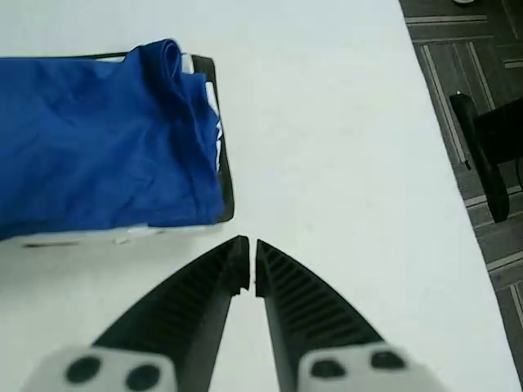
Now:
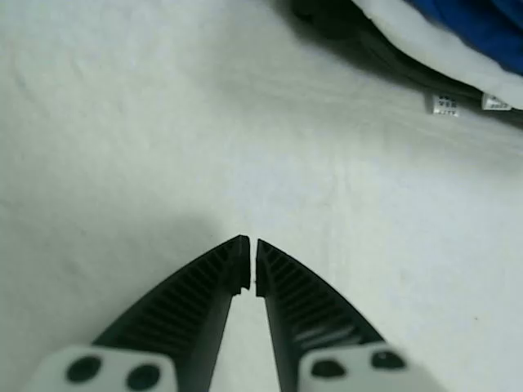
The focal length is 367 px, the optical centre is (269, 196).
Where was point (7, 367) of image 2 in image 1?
out of view
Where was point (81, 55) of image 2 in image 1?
out of view
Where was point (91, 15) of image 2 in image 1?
out of view
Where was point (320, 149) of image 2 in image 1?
[44, 299]
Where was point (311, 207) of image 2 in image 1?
[48, 335]
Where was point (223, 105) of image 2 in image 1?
out of view
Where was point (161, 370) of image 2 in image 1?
on the gripper
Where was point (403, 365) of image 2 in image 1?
on the gripper
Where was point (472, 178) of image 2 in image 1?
[153, 270]
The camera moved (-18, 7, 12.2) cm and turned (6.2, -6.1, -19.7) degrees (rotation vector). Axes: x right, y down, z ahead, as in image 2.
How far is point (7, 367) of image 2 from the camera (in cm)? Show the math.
In image 1: out of view, so can't triangulate
Depth by eye ≈ 11.8 cm
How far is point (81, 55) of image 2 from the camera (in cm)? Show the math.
In image 1: out of view, so can't triangulate
Depth by eye ≈ 14.2 cm
